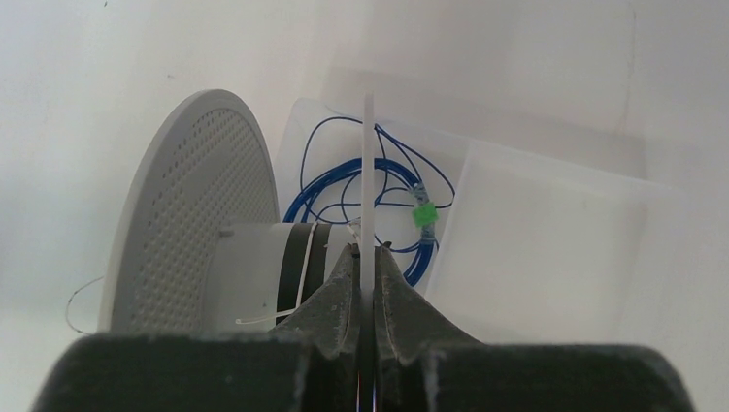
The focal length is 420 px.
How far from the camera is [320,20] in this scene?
406 mm

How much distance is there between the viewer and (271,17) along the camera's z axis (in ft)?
1.372

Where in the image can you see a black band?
(298,265)

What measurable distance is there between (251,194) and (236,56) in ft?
0.909

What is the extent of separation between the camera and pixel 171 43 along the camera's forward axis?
44.0cm

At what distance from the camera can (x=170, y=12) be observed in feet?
1.465

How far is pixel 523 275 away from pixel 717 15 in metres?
0.261

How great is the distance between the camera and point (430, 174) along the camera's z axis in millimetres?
358

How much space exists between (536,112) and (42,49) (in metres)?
0.537

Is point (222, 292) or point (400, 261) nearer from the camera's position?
point (222, 292)

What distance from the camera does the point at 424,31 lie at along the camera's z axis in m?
0.381

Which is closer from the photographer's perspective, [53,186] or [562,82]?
[562,82]

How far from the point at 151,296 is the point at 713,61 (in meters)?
0.419

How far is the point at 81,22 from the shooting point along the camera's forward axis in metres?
0.471

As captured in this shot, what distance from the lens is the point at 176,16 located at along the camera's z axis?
444 millimetres

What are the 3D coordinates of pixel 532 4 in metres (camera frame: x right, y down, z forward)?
(0.148, -0.178, 0.363)

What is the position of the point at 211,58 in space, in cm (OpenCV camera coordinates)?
(-15.6, -15.0, 42.7)

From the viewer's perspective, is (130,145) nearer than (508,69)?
No

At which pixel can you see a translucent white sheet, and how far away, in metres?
(540,236), 0.333 metres
